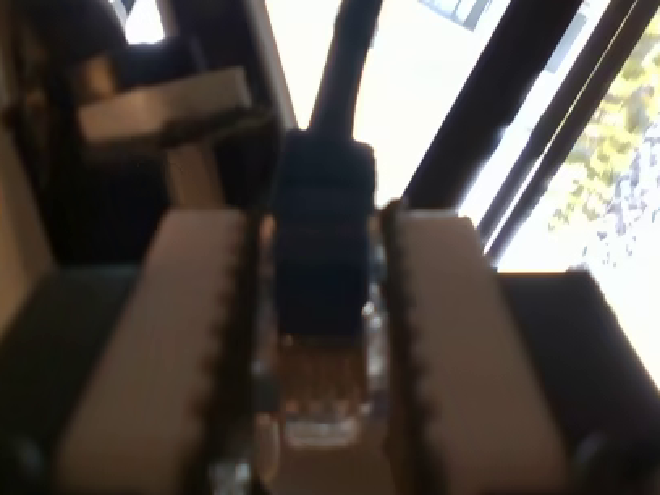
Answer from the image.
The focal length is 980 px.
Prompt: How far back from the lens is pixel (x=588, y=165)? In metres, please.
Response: 3.01 m.

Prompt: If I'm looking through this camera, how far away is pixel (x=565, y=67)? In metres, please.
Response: 2.92 m.

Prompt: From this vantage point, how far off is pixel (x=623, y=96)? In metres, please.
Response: 2.96 m.

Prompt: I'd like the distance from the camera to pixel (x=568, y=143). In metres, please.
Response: 2.98 m.

